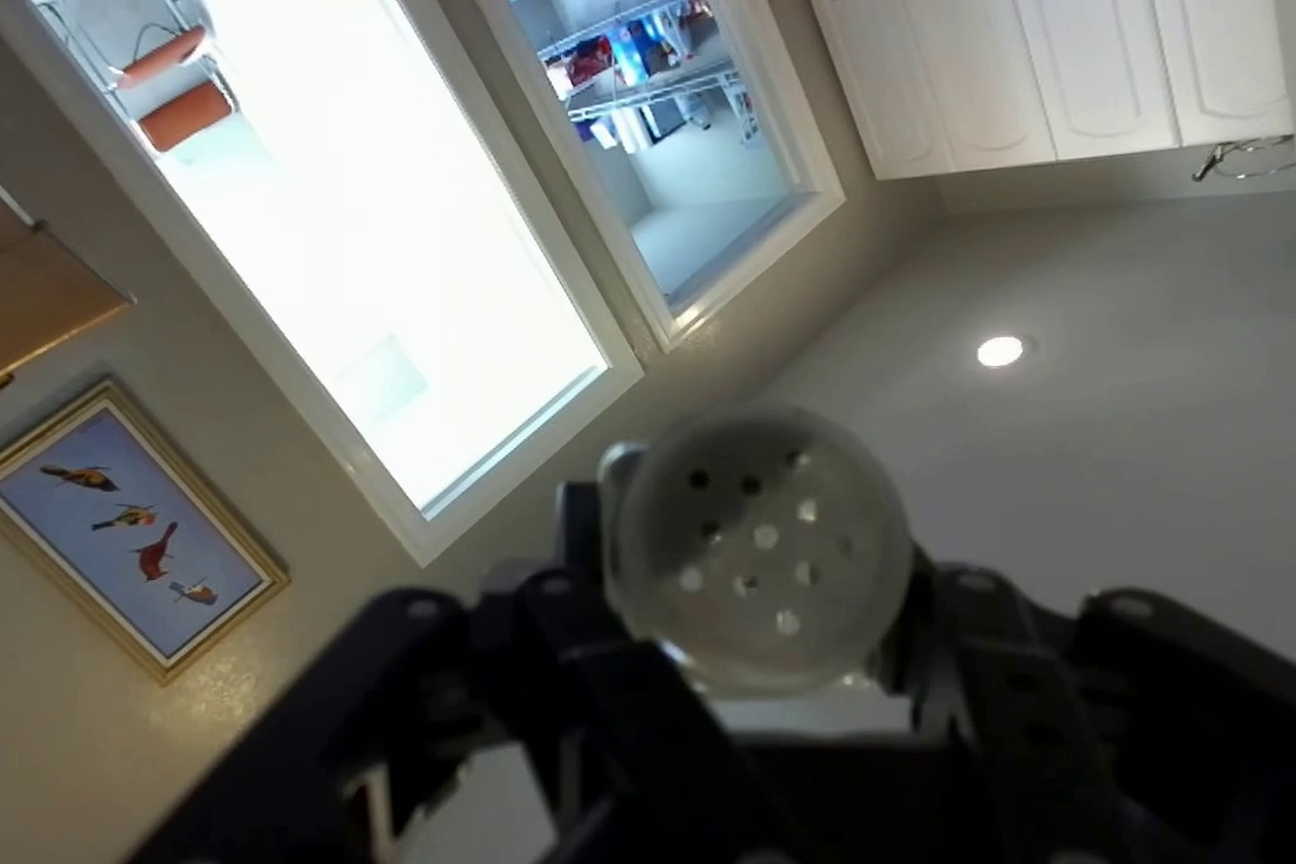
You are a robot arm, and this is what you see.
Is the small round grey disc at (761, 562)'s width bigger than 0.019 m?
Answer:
yes
